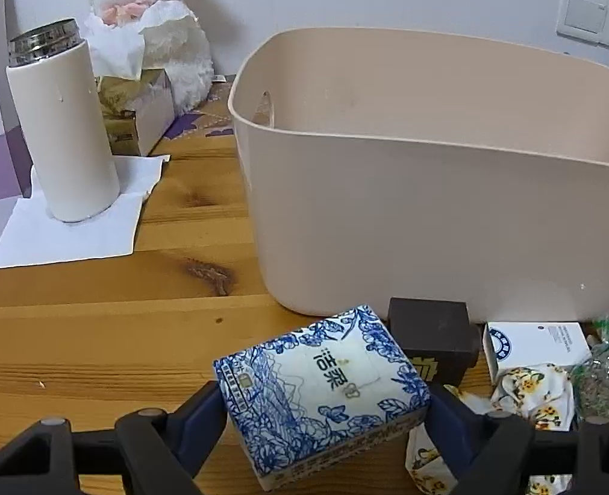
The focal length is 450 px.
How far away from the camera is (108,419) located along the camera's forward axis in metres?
0.205

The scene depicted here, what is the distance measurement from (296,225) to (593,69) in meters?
0.303

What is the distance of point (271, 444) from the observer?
5.11 inches

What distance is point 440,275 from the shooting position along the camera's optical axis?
0.215 m

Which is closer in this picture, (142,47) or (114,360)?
(114,360)

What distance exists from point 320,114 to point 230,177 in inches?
3.56

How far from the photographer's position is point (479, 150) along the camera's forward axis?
164 mm

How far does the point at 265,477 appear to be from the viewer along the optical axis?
0.127 metres

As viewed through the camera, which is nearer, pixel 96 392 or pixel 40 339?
pixel 96 392

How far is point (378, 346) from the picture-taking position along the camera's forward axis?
0.505 feet

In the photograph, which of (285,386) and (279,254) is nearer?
(285,386)

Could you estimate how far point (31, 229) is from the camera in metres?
0.326

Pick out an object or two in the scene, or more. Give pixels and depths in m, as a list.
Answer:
- large beige bin (476,205): 0.183 m
- dark brown box (431,328): 0.208 m
- floral cloth (530,392): 0.182 m
- wooden desk (97,313): 0.261 m
- blue-and-white patterned box (320,392): 0.142 m

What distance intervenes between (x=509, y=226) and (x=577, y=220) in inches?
1.34

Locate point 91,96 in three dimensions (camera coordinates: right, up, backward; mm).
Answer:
(-158, 114, -297)

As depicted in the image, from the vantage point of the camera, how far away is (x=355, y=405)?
138 mm

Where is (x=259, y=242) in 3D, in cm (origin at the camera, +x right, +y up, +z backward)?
(-2.3, 0.3, -23.3)

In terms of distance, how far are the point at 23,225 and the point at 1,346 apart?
0.126m
